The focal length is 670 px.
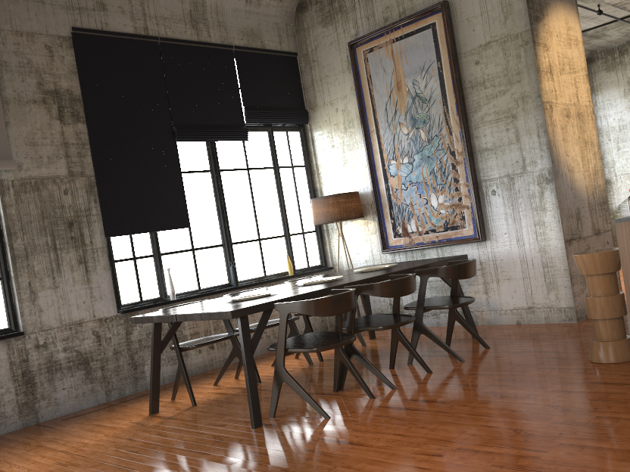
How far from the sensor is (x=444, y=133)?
8929mm

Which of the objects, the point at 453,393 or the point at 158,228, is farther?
the point at 158,228

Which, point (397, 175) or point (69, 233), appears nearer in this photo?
point (69, 233)

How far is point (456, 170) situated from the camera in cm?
887

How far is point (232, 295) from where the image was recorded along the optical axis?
7.47 metres

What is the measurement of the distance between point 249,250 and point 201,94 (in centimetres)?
226

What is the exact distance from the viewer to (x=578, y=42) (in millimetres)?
9029

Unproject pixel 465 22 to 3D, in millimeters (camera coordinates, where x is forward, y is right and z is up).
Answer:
(8634, 1893, 2699)

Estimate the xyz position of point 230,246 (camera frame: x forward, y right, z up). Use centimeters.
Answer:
(926, -117, -15)

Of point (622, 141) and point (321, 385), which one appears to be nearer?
point (321, 385)

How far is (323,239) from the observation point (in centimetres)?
1065

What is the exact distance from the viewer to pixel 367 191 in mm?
9988

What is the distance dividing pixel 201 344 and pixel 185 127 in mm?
3319

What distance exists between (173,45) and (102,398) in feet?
15.2

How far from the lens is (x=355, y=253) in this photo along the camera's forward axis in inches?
405

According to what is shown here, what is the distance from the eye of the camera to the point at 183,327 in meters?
8.47

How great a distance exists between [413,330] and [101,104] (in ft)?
14.9

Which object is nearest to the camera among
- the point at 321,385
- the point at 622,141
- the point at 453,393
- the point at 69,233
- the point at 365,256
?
the point at 453,393

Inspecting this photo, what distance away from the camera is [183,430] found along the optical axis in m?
5.79

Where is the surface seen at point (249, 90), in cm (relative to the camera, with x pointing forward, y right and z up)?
(981, -96, 212)

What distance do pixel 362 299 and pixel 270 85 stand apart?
138 inches

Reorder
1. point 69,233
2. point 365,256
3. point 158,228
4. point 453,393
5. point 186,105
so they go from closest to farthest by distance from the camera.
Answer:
1. point 453,393
2. point 69,233
3. point 158,228
4. point 186,105
5. point 365,256

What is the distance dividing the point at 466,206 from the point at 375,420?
4292 mm
